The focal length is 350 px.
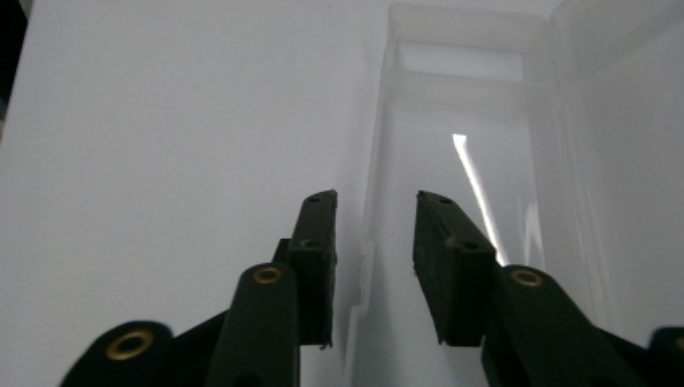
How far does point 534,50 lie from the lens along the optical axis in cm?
17.9

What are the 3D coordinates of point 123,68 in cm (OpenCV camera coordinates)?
(-11.0, -6.3, 17.6)

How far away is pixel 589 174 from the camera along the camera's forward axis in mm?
147

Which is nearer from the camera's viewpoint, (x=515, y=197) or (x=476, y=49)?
(x=515, y=197)

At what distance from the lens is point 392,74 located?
0.565ft

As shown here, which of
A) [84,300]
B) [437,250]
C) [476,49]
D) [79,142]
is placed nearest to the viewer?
[437,250]

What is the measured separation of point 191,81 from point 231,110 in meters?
0.029

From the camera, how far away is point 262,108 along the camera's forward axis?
0.537 feet

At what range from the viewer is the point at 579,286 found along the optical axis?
0.417 feet

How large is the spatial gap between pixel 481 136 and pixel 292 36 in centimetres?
10.9

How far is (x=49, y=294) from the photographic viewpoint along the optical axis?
128 mm

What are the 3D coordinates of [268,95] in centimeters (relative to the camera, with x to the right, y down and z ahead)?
(-3.5, -4.6, 16.7)

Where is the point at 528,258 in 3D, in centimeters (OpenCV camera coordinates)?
(7.0, 2.5, 13.2)

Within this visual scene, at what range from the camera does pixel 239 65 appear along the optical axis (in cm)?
17.6

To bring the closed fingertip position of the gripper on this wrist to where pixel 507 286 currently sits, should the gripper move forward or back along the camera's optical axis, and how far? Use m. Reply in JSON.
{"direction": "back", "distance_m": 0.049}

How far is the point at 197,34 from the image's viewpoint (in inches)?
7.32

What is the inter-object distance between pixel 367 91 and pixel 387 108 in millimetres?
14

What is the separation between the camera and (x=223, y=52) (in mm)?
180

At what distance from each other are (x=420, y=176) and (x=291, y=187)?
0.177 feet

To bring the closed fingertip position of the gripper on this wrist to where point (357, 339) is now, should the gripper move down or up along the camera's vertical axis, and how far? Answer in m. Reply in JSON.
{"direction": "down", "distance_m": 0.044}

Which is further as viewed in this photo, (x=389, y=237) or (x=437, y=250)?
(x=389, y=237)

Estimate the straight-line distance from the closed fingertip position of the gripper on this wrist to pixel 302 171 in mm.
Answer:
47

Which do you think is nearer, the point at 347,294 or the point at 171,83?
the point at 347,294

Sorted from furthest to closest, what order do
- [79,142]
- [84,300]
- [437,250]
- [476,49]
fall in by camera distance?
[476,49], [79,142], [84,300], [437,250]

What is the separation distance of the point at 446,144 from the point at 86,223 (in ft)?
0.501

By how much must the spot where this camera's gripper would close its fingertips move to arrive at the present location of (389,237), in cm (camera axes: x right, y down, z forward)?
(1.0, 1.1, 2.3)
